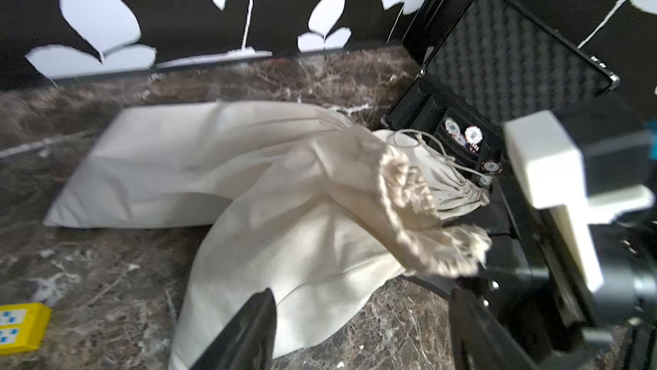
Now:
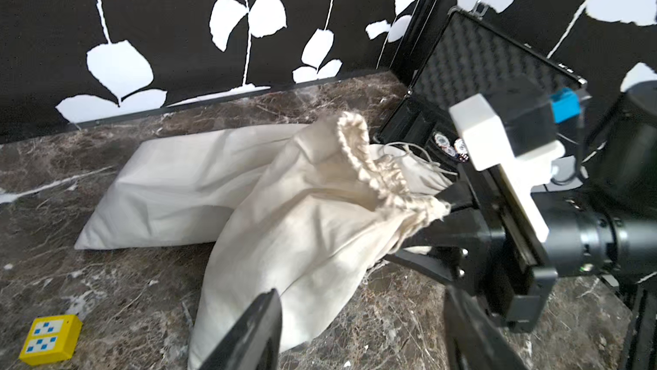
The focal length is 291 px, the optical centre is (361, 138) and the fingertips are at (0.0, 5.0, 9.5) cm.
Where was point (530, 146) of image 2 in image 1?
[608, 187]
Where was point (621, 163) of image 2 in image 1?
out of view
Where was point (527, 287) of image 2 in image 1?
[570, 345]
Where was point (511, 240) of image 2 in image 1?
[553, 280]
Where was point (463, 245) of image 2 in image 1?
[494, 278]
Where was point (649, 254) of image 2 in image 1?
out of view
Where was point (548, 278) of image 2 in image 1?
[600, 341]
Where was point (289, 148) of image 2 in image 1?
[302, 150]
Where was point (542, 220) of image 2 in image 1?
[598, 270]
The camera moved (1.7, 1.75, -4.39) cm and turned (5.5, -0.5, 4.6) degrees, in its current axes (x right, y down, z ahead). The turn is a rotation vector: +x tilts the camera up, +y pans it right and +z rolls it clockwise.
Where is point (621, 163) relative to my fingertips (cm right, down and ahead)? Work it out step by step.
Same point in image 1: out of view, so can't triangulate
Estimated depth ≈ 17.9 cm
Right of the camera ≈ 16.1 cm
Down from the camera ≈ 1.4 cm
Offset = (right, down, depth) − fingertips = (16.1, 1.4, 17.9) − (0.0, 5.0, 9.5) = (16.1, -3.6, 8.4) cm
Between the fingers? no
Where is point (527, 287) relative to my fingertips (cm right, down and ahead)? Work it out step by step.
Same point in image 1: (570, 345)
Lens distortion: small
With the camera's turn undone = (570, 345) rotated by (-5.5, 0.5, -4.6) degrees = (608, 372)
Disparity in y = 372 − 287 = 85 px
Pixels from centre = 372 − 138 = 234 px
Depth = (focal length × move down − pixels from centre × move ahead) / disparity = (291 × 1.75 − 234 × (-4.39)) / 85 = (509.25 − (-1027.26)) / 85 = 1536.51 / 85 = 18.1 cm
Right of the camera ≈ 10.4 cm
Down from the camera ≈ 8.7 cm
Offset = (right, down, depth) − fingertips = (10.4, 8.7, 18.1) − (0.0, 5.0, 9.5) = (10.4, 3.7, 8.6) cm
Between the fingers? no
